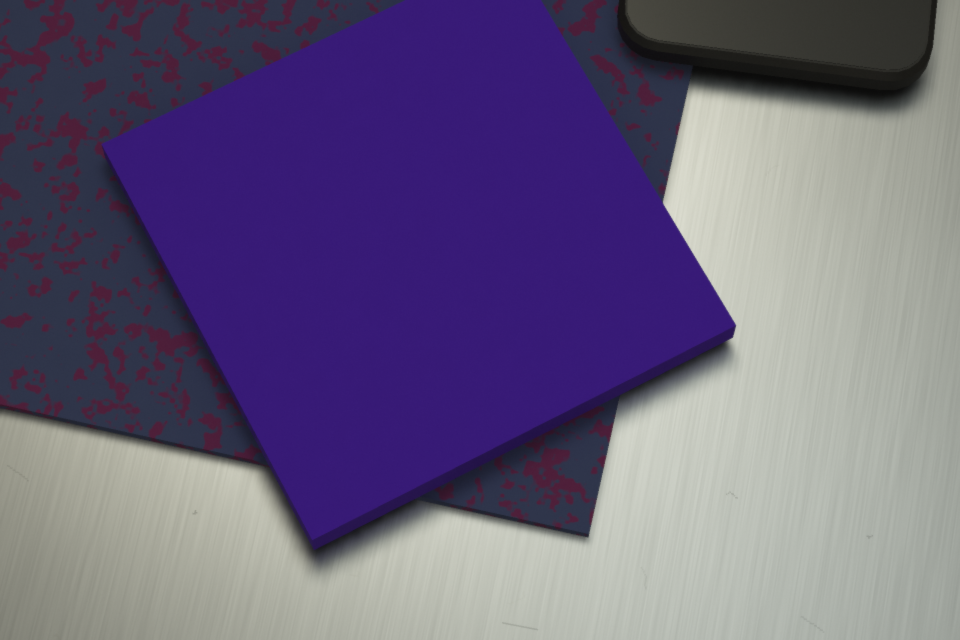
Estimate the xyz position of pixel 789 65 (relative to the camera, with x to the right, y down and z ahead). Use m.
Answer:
(0.071, -0.058, 0.660)

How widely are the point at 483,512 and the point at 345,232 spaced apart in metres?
0.07

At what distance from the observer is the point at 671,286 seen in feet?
2.10

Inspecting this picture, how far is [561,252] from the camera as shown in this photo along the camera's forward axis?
0.64 metres

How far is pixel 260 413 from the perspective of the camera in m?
0.63

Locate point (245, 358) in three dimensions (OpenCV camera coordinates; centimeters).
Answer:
(-5.1, 0.8, 63.3)

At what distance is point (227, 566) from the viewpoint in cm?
62.8

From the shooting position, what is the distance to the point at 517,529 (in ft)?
2.07

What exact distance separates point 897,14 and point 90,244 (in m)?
0.19

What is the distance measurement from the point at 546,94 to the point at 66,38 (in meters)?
0.11

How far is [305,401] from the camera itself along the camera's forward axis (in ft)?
2.07

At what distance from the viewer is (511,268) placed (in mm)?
641

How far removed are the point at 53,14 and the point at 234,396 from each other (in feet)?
0.35

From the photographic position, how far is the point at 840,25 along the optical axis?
26.07 inches

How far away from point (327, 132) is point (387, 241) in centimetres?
3.0

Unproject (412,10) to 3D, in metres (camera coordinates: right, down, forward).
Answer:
(-0.015, -0.071, 0.663)

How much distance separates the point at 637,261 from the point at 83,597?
0.14 meters

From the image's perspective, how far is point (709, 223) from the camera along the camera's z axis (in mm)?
657
